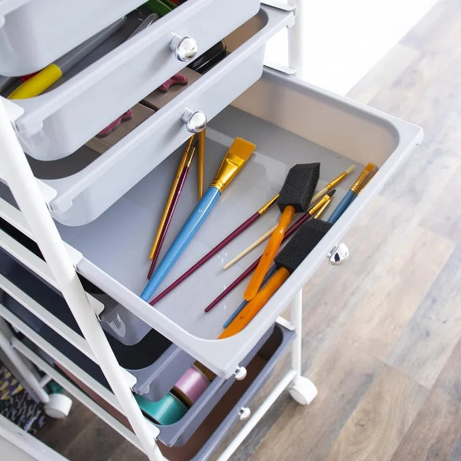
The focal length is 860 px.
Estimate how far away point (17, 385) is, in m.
1.327
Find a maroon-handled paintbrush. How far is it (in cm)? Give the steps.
Location: (173, 206)
Edge pixels: (148, 278), (196, 136)
Size in the image = √((196 - 148)² + (278 - 136)²) = 150 px
Physical size ≈ 16.1 cm
Distance = focal length · physical size / size in the image = 860 · 16.1 / 150 = 92.3 cm
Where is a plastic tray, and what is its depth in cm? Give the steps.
Location: (157, 131)
Edge pixels: (53, 214), (291, 16)
Size in the image = √((291 - 53)² + (214 - 16)²) = 310 px
Physical size ≈ 28.7 cm
Distance = focal length · physical size / size in the image = 860 · 28.7 / 310 = 79.6 cm
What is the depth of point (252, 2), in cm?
83.1
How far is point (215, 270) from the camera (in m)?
0.879
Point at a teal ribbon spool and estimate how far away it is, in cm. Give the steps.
Location: (163, 408)
Edge pixels: (136, 401), (185, 413)
Size in the image = √((185 - 136)² + (413 - 401)²) = 50 px
Physical size ≈ 6.3 cm
Distance = focal length · physical size / size in the image = 860 · 6.3 / 50 = 108.4 cm
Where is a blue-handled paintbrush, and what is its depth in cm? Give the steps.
Location: (200, 210)
Edge pixels: (144, 299), (246, 141)
Size in the image = √((246 - 144)² + (299 - 141)²) = 188 px
Physical size ≈ 19.9 cm
Distance = focal length · physical size / size in the image = 860 · 19.9 / 188 = 91.0 cm
